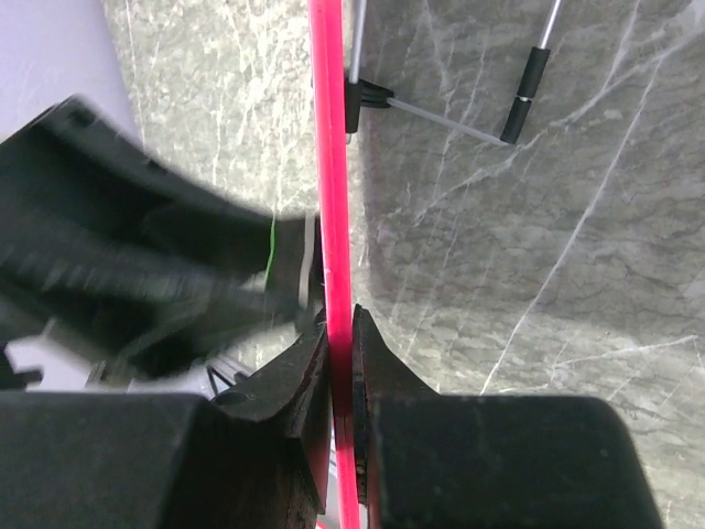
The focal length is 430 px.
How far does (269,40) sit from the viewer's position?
1.337 ft

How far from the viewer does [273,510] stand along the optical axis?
0.198 ft

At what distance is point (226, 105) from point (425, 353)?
1.161ft

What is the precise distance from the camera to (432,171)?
33.1 centimetres

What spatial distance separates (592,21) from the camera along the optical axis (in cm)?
22.7

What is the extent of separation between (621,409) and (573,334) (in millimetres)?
58

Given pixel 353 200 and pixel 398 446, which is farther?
pixel 353 200

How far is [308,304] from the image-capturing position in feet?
0.51

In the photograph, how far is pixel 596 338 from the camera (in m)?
0.28

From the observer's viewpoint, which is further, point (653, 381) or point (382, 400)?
point (653, 381)

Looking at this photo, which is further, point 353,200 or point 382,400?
point 353,200

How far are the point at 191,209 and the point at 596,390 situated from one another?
28.4 centimetres

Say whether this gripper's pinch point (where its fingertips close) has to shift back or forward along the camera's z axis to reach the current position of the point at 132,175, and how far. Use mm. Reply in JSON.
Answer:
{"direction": "forward", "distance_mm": 23}

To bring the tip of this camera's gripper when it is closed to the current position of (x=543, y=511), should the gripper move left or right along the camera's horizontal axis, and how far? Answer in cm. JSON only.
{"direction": "right", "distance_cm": 1.8}

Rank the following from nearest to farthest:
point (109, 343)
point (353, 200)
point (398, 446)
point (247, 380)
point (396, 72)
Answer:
1. point (398, 446)
2. point (247, 380)
3. point (109, 343)
4. point (396, 72)
5. point (353, 200)

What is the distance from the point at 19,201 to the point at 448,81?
0.25 m

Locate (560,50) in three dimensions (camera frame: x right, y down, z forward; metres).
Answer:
(0.113, -0.120, 0.242)

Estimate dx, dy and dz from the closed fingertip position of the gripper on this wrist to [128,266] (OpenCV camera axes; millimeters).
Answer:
(-76, -17, 1)

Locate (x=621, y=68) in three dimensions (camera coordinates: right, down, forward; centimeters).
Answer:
(13.7, -10.2, 22.5)

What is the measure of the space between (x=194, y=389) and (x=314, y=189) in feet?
2.25

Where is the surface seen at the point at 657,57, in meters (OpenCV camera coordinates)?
(0.148, -0.102, 0.214)

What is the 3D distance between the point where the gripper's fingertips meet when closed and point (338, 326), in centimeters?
4.0

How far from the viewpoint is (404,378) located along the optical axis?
0.277 ft

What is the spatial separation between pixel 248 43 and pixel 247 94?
50 mm

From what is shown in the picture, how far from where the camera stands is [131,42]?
612mm

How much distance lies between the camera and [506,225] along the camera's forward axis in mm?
303

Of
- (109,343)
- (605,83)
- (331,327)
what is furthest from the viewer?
(605,83)
